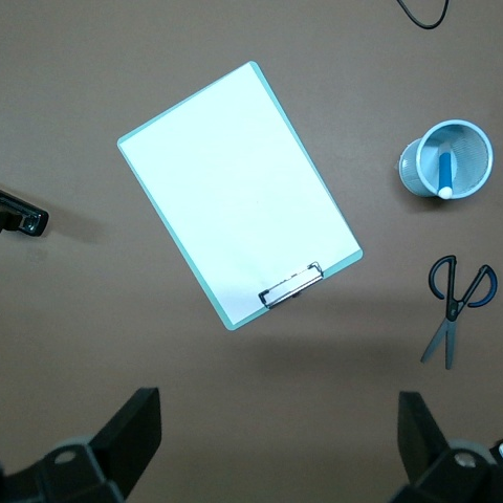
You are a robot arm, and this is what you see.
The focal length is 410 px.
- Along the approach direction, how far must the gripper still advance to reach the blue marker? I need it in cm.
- approximately 29.7 centimetres
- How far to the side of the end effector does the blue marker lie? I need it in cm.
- right by 16.5 centimetres
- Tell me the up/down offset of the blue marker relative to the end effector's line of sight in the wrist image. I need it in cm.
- up by 9.5 centimetres
